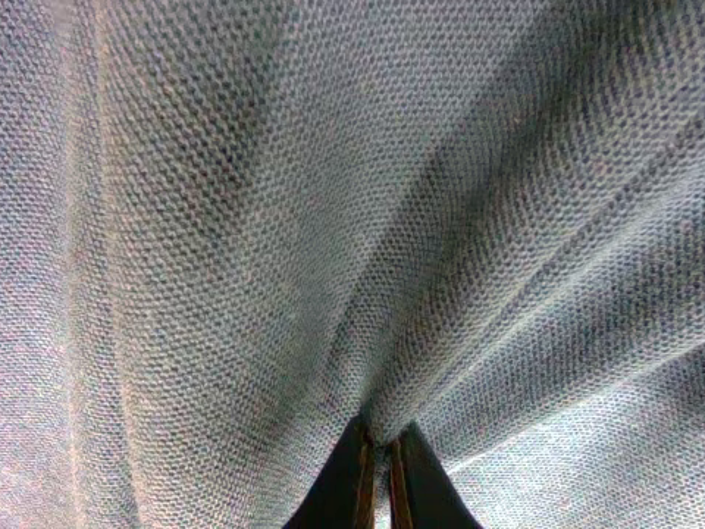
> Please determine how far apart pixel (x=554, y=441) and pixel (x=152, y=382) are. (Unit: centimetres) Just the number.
8.1
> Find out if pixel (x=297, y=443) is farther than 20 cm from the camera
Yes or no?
no
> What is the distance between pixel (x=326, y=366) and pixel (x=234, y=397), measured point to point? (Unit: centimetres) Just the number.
1.9
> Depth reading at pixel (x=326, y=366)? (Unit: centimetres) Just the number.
9.6
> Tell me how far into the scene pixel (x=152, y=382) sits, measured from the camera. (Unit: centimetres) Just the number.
8.6
